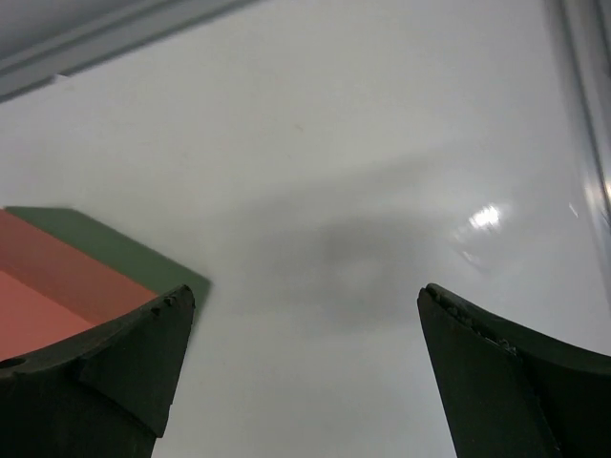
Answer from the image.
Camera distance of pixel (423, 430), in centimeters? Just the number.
33

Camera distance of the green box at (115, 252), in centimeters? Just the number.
39

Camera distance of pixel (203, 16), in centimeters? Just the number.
35

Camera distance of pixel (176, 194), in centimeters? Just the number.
37

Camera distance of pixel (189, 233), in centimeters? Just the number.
37

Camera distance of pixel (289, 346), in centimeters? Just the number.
35

